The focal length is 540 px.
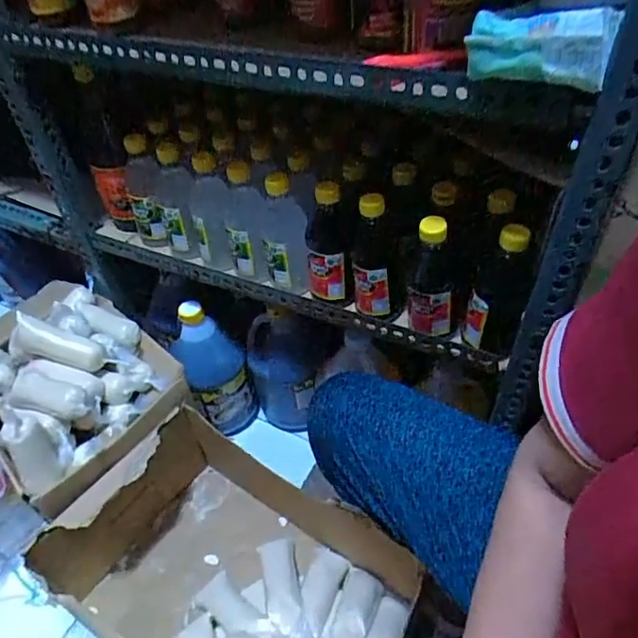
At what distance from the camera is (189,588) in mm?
854

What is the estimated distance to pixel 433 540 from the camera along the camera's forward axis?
518 millimetres

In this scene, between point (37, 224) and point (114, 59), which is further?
point (37, 224)

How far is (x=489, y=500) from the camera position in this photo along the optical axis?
1.643 ft

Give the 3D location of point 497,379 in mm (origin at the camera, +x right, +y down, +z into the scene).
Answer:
(218, 74, 665)

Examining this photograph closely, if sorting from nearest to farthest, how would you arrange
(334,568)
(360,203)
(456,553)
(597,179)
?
1. (597,179)
2. (456,553)
3. (360,203)
4. (334,568)

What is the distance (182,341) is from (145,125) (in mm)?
339

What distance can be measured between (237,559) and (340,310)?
0.47m

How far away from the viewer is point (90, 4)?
652 millimetres

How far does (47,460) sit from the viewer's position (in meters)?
0.77

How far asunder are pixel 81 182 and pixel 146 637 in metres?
0.69

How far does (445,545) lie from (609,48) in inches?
16.97

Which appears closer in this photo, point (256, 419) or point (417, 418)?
point (417, 418)

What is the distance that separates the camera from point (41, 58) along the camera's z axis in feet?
2.34

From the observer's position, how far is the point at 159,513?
3.242 ft

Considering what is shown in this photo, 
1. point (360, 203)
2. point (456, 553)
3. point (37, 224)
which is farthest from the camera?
point (37, 224)

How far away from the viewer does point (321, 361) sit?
0.90m

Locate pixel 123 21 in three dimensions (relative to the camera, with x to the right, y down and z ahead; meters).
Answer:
(-0.231, -0.351, 0.643)

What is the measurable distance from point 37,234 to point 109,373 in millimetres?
348

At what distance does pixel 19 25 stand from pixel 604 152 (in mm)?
683

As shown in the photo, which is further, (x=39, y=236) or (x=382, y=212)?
(x=39, y=236)

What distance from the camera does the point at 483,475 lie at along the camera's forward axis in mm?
511

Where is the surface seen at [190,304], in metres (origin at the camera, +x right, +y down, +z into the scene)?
(-0.215, -0.024, 0.909)
